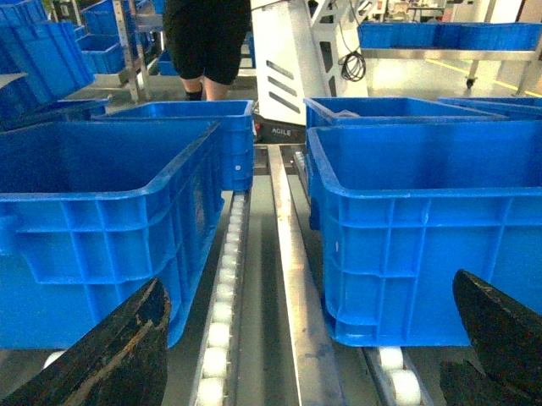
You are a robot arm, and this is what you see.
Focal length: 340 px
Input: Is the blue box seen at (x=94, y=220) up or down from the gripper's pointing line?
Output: down
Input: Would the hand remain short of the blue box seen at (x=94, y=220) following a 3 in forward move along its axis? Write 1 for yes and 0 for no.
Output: 1
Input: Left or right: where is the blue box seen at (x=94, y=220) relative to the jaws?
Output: left
